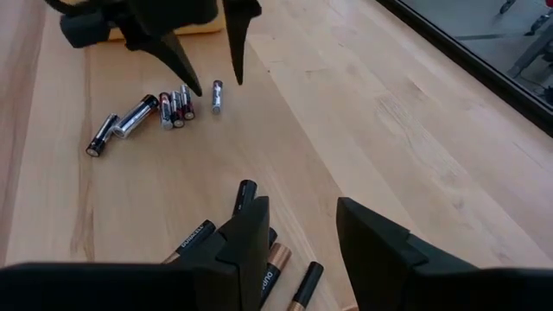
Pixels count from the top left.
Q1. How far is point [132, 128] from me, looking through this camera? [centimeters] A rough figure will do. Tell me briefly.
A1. The distance between the lens and point [132, 128] is 25 centimeters.

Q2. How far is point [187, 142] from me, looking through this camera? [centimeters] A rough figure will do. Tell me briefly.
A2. The distance between the lens and point [187, 142] is 25 centimeters.

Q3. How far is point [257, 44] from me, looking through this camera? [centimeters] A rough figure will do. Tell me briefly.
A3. The distance between the lens and point [257, 44] is 37 centimeters.

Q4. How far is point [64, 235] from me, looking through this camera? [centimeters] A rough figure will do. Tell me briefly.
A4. The distance between the lens and point [64, 235] is 18 centimeters.

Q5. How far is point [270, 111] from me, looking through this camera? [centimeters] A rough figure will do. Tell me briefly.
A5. The distance between the lens and point [270, 111] is 29 centimeters.

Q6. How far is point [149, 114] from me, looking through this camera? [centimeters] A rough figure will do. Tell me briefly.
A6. The distance between the lens and point [149, 114] is 26 centimeters.

